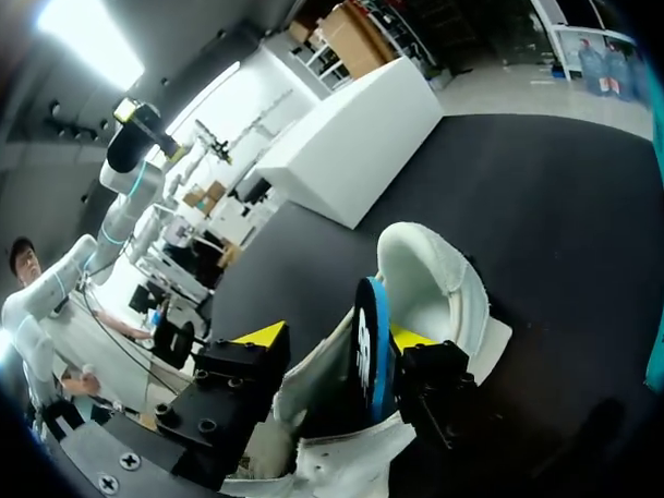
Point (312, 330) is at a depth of 28 cm.
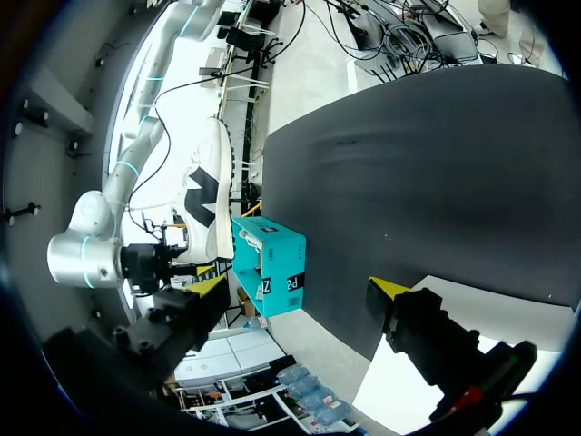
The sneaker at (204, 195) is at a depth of 31 cm.
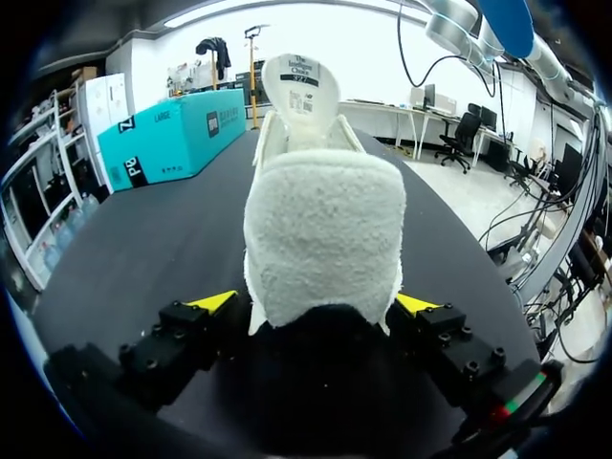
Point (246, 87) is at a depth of 212 cm.
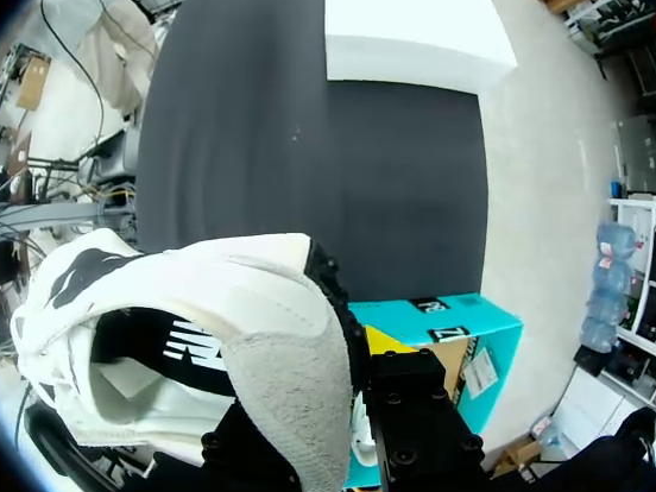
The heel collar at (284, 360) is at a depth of 7 cm.
